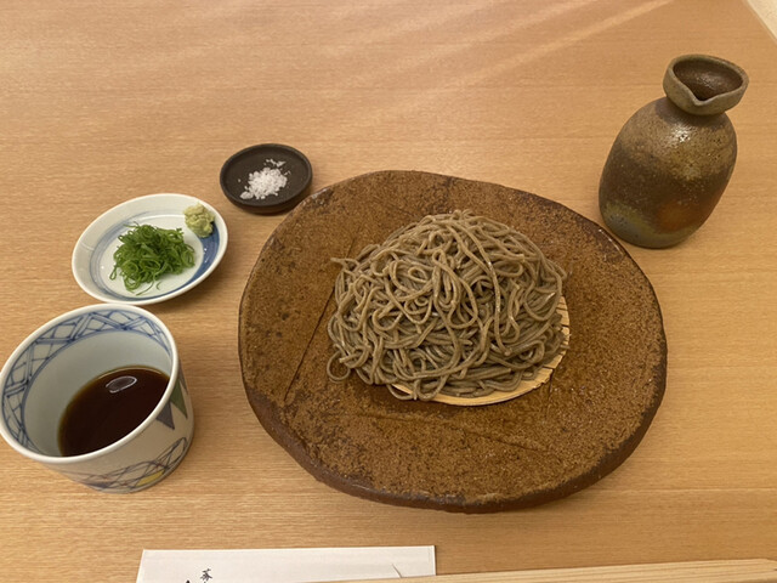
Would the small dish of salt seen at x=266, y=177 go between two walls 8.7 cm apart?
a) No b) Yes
b
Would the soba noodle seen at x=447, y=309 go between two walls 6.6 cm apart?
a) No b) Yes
a
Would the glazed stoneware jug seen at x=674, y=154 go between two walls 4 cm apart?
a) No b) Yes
a
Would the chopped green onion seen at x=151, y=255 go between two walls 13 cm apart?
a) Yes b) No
a
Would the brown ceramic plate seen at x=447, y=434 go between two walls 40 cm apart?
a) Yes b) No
a
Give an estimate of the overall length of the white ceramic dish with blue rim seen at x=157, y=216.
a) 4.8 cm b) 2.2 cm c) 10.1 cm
c
